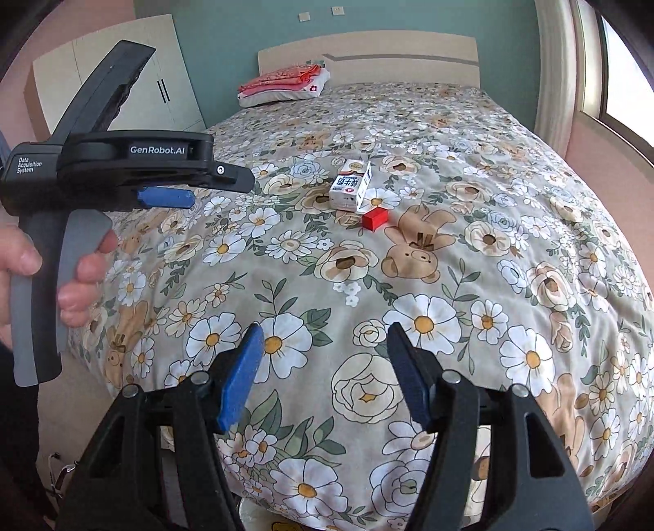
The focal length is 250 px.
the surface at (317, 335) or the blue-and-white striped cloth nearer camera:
not found
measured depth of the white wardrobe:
1419 mm
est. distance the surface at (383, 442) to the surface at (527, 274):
272 mm
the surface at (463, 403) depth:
59 mm
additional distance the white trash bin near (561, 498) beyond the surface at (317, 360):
not in the image
